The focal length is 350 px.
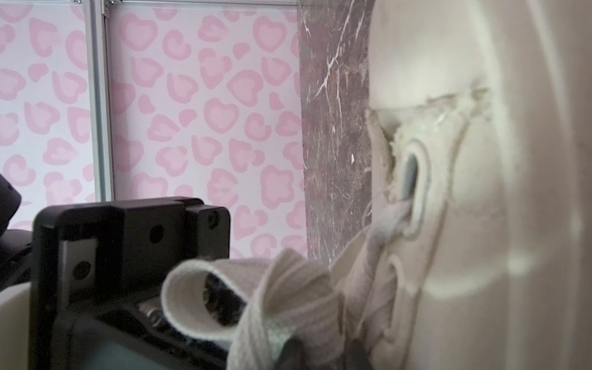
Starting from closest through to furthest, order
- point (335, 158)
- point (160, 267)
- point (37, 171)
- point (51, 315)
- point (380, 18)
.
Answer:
point (380, 18) → point (51, 315) → point (160, 267) → point (335, 158) → point (37, 171)

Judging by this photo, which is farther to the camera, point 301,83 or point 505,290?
point 301,83

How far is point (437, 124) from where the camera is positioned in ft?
0.241

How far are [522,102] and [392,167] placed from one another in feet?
0.144

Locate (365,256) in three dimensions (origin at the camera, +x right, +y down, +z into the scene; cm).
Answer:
(2.0, 1.9, 9.9)

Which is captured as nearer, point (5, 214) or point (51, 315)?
point (51, 315)

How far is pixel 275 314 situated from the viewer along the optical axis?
0.092 m

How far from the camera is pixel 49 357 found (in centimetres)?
12.4

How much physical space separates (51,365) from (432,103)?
0.437 feet

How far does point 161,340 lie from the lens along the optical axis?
0.112 m

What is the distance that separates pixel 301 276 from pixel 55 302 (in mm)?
87

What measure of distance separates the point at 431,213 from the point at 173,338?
86 mm

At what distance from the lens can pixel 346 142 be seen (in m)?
0.345

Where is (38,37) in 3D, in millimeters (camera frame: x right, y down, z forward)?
(-498, -271, 704)

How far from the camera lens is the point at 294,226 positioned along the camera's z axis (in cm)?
79.4

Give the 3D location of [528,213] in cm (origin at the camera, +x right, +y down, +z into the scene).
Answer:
(4.4, 0.5, 6.3)

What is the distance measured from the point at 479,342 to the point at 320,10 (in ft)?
1.453

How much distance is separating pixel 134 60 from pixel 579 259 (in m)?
0.808

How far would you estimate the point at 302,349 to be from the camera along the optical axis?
0.092m

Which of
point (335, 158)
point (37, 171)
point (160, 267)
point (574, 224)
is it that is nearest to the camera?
point (574, 224)

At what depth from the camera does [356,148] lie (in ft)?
1.031

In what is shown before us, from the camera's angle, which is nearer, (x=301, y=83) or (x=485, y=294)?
(x=485, y=294)

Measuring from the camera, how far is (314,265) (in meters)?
0.099
